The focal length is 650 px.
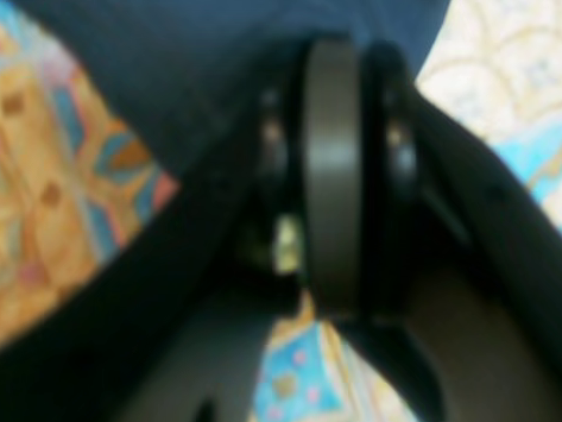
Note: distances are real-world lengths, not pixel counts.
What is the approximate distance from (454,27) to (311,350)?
118 millimetres

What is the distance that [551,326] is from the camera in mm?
61

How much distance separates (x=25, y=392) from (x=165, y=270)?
0.019 m

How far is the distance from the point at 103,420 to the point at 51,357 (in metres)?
0.011

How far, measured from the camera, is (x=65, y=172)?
0.725 ft

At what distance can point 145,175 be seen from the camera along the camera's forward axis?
0.219 metres

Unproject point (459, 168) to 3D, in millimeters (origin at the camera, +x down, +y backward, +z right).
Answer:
(-6, -84, 24)

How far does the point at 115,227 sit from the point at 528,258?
0.170m

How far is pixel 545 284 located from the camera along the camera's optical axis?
6.6 centimetres

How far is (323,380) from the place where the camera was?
0.706 feet

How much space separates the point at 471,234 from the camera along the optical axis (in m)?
0.074

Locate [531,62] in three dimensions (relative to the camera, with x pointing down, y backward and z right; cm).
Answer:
(-5.1, -21.3, 8.7)

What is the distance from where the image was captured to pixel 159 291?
70 millimetres

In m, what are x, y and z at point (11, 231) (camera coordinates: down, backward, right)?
(0.005, -0.222, -0.085)

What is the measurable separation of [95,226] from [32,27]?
0.070 meters

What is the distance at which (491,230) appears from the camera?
7.3 cm

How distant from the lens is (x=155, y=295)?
0.069 m

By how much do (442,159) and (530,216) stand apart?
0.050 feet
